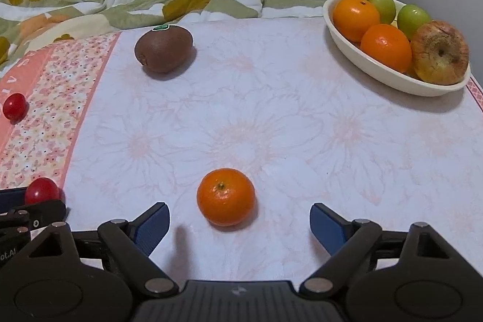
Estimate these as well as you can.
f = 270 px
**Question:** Between the claim that the wrinkled apple is further left than the small orange at (226, 197) and the claim that the small orange at (226, 197) is further left than the wrinkled apple, which is correct, the second claim or the first claim?
**Answer:** the second claim

**Question:** If the image is given a quarter turn clockwise, would the small orange at (226, 197) end up below or above the wrinkled apple?
**Answer:** above

**Question:** If the image were displayed upside down on a monitor, which of the wrinkled apple or the small orange at (226, 197) would a viewer see further up the screen?
**Answer:** the small orange

